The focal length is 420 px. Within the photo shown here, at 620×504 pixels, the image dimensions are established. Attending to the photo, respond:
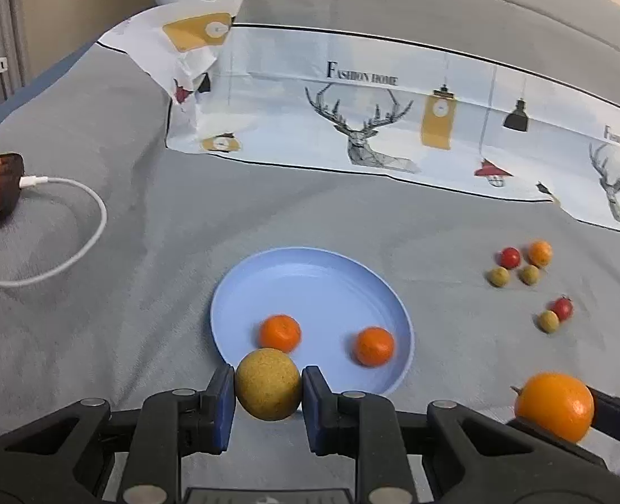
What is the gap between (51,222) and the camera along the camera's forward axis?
26.7cm

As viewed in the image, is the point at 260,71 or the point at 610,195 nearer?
the point at 260,71

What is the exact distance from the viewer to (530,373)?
411mm

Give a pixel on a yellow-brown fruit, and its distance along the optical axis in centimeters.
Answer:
[267,385], 12.4 centimeters

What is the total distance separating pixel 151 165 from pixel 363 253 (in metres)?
0.282

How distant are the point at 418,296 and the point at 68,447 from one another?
44.5 centimetres

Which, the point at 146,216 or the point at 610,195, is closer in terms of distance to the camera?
the point at 146,216

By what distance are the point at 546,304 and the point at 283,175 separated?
41.5 cm

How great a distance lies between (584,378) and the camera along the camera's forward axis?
0.413 metres

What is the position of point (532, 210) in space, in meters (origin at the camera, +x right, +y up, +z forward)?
(0.389, 0.075, 0.654)

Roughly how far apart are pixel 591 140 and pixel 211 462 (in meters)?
0.902

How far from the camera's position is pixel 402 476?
0.066 m

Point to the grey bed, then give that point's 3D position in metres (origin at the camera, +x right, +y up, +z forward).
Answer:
(114, 135), at (-0.198, 0.123, 0.385)

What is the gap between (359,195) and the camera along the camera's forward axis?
0.599 m

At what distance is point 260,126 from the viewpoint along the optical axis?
686 millimetres

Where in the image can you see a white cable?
(102, 224)

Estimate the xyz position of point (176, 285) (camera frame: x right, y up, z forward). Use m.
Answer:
(-0.137, -0.034, 0.414)

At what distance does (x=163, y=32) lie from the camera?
54.1 centimetres

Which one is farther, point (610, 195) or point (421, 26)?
point (610, 195)

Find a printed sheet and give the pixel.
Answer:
(395, 118)

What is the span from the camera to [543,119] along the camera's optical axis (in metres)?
0.712
